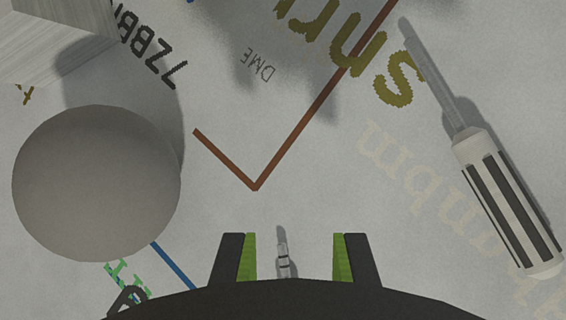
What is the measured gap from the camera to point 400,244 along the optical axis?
0.158 metres

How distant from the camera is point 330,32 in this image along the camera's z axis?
0.548ft

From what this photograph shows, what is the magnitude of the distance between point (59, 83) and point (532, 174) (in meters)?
0.199

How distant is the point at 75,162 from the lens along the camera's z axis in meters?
0.148

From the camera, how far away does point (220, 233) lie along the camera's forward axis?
188mm

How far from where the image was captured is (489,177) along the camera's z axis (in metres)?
0.136

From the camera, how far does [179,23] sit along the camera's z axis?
194 mm

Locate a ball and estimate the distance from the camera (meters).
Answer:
[95, 183], 0.148 meters

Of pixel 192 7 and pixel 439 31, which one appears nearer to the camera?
pixel 439 31

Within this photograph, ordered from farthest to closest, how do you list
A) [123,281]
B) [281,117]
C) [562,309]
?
[123,281]
[281,117]
[562,309]

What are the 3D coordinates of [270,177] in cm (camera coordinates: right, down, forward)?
(-0.5, 0.6, 17.8)

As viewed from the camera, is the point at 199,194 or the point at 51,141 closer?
the point at 51,141

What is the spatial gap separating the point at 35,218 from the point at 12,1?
74mm

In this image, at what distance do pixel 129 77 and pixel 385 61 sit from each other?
0.109 metres

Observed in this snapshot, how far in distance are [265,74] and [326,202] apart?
0.052 m

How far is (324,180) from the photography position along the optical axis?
16.9 centimetres

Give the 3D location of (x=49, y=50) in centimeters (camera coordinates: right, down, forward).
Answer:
(-9.4, -4.4, 19.4)

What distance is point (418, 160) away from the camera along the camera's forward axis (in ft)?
0.510

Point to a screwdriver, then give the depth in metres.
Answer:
(496, 185), 0.135 metres
